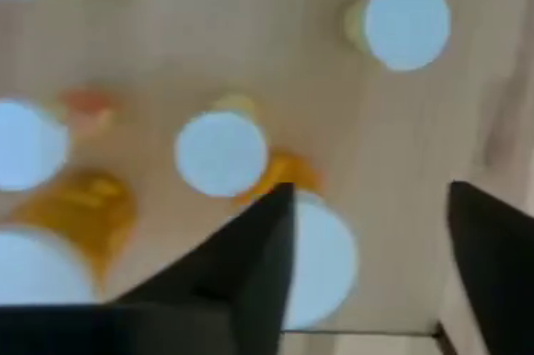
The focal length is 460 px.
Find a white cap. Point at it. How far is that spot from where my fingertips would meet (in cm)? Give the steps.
Where the fingertips would meet: pixel (382, 206), depth ≈ 10.9 cm
White cap: pixel (9, 139), depth ≈ 12.7 cm
Ahead = object depth − fingertip depth = 12.7 − 10.9 = 1.8 cm
Right of the fingertips ≈ -10.2 cm
Down from the fingertips ≈ -1.5 cm
Straight-line distance = √(ahead² + right² + down²) = √(1.8² + (-10.2)² + (-1.5)²) = 10.5 cm
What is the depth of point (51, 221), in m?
0.144
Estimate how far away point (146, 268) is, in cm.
20.3
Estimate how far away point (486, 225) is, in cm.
8.8
